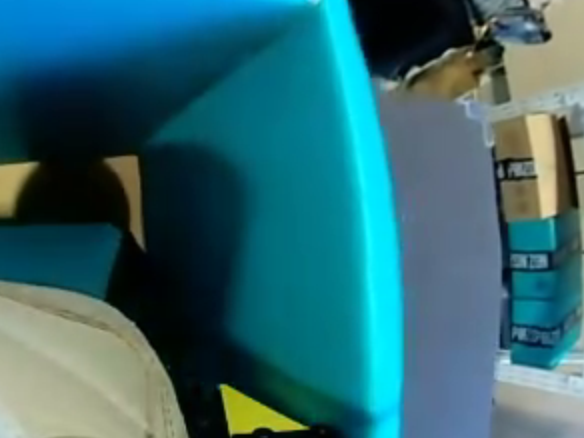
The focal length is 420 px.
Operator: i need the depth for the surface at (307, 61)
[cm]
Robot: 7.4 centimeters.
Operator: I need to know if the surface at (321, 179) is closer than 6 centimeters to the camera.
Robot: No.
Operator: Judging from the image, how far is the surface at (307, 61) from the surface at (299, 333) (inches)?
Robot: 2.1 inches.
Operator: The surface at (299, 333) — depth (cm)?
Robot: 8.6 centimeters.
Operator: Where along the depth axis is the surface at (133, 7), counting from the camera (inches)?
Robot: 2.4 inches.
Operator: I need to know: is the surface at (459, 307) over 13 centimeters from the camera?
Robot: Yes.
